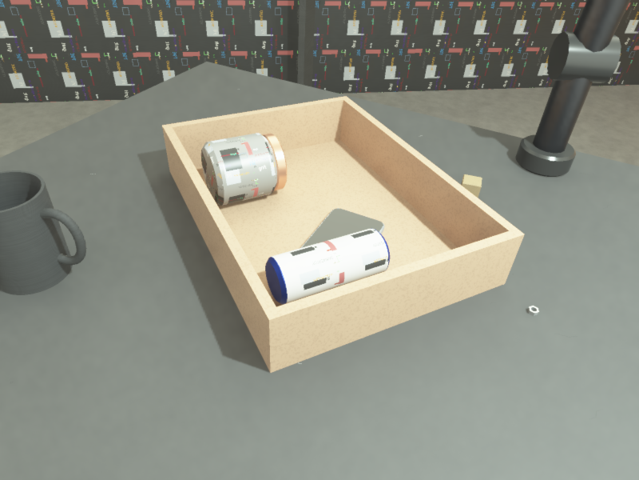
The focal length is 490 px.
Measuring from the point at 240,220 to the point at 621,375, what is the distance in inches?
18.29

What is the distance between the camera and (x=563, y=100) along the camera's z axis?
71.9cm

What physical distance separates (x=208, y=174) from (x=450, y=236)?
332 millimetres

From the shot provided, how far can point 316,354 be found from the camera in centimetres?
48.2

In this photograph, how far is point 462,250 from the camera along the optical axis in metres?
0.50

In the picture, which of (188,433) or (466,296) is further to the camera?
(466,296)

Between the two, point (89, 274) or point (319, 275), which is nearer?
point (319, 275)

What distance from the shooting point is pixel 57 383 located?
444 mm

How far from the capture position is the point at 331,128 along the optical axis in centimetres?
81.4

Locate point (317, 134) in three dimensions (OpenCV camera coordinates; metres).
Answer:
(-0.003, -0.176, 0.807)

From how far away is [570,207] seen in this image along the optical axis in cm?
71.3

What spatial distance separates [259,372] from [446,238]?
12.22 inches

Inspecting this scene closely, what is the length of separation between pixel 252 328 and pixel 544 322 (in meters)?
0.32

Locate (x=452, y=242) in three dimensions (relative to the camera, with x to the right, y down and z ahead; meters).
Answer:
(0.172, 0.004, 0.629)

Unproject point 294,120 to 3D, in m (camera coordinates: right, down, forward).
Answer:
(-0.040, -0.190, 0.771)

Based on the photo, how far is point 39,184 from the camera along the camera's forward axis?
1.700ft

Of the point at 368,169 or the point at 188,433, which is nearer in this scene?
the point at 188,433

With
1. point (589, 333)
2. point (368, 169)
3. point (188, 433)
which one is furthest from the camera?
point (368, 169)

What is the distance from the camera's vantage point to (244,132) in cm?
74.3

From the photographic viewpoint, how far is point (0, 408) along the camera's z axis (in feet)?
1.39

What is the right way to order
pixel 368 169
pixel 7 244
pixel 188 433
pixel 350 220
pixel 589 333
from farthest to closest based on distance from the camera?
pixel 368 169, pixel 350 220, pixel 589 333, pixel 7 244, pixel 188 433

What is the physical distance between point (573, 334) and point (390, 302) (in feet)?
0.68

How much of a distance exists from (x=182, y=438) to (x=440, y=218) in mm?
408
